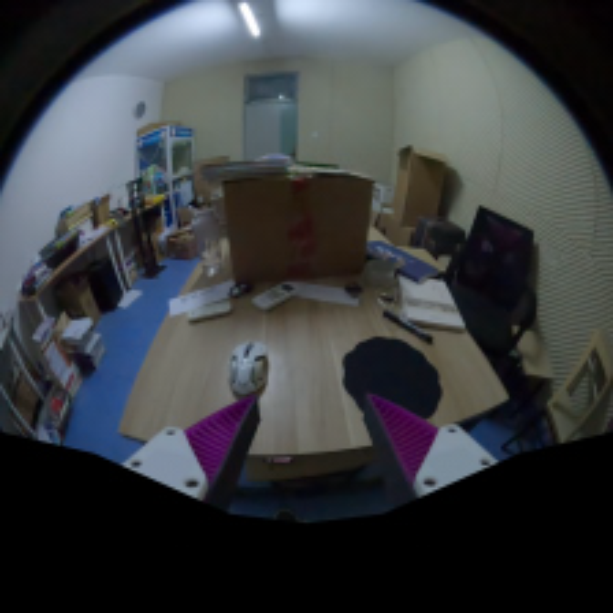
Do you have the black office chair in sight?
yes

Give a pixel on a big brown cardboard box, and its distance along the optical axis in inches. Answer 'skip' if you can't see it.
(296, 225), 24.7 inches

